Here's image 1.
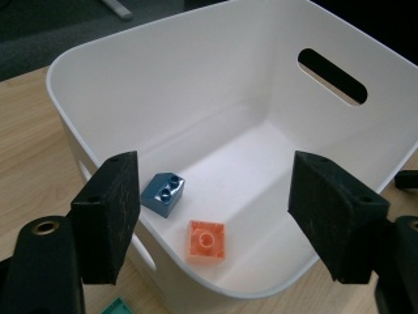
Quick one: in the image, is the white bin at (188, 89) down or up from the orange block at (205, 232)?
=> Up.
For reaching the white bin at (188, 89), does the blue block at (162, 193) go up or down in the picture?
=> Up.
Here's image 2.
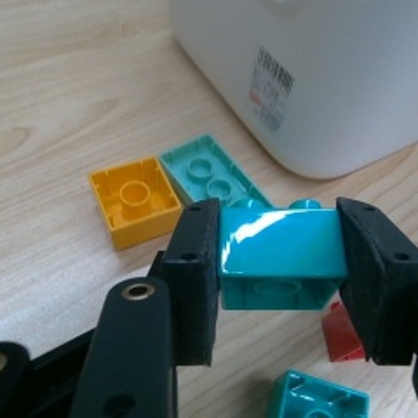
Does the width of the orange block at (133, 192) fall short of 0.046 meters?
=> Yes.
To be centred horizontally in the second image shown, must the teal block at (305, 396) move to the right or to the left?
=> Left.
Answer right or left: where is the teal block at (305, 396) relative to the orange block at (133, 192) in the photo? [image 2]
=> Right.
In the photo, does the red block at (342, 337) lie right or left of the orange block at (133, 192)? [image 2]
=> Right.
